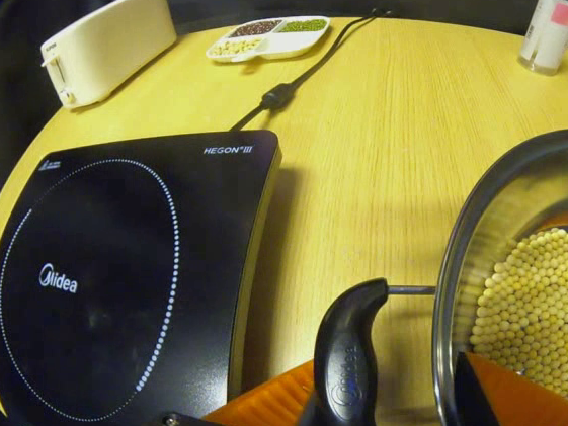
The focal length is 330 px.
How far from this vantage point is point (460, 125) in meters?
0.247

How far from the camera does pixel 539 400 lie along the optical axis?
2.55 inches

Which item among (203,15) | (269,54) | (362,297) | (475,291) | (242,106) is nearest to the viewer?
(362,297)

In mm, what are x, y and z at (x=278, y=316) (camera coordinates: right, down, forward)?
(-6, 67, 180)

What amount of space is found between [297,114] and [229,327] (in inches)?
8.80

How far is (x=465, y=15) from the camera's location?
0.402 metres

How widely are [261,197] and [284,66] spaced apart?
10.45 inches

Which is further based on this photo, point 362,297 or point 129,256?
point 129,256

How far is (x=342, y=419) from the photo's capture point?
8.5 cm

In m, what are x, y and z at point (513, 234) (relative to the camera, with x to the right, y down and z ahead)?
(0.130, 0.014, 0.152)

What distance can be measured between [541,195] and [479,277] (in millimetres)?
66

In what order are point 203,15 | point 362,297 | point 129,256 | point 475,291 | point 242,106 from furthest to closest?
point 203,15 > point 242,106 > point 129,256 > point 475,291 > point 362,297

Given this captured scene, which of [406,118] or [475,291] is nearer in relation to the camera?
[475,291]

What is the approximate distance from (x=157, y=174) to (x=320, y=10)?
1.640 feet

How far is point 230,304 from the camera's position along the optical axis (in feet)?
0.470

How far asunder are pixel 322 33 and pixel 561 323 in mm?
446

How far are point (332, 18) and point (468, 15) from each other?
236 millimetres

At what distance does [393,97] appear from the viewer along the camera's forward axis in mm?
285

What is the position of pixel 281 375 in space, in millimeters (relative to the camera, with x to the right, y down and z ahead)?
(-6, 73, 117)

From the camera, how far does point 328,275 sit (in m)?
0.189

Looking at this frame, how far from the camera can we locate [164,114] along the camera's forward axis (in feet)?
1.131

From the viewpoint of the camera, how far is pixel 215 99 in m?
0.339

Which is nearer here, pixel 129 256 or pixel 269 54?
pixel 129 256
